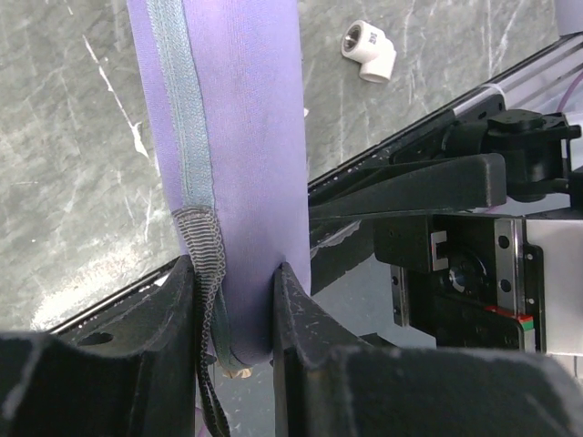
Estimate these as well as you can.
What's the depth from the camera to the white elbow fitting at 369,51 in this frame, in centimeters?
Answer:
41 centimeters
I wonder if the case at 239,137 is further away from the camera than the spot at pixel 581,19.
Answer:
no
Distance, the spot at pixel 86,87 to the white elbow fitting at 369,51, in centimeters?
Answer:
28 centimeters
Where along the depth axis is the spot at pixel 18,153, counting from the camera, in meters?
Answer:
0.31 meters
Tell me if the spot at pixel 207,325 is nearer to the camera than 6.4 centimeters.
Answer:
no
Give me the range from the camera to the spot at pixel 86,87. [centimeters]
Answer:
33 centimeters
